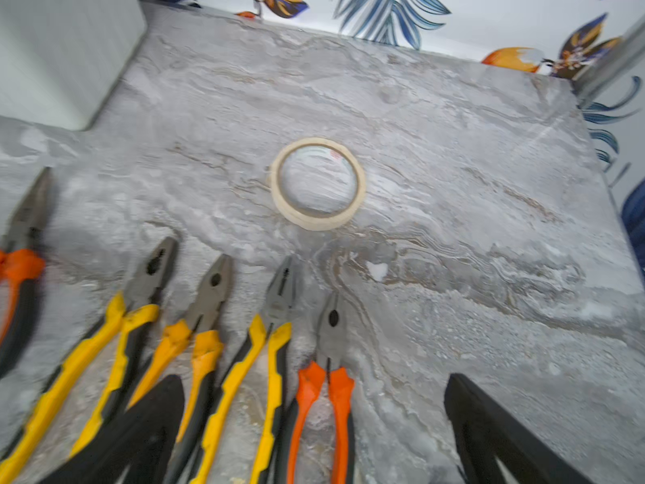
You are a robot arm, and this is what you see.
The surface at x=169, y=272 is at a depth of 23.2 centimetres.
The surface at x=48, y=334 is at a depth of 20.9 centimetres.
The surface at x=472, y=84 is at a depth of 39.2 centimetres.
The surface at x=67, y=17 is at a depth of 21.8 centimetres.
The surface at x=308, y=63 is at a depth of 35.9 centimetres.
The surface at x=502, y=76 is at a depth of 40.8 centimetres.
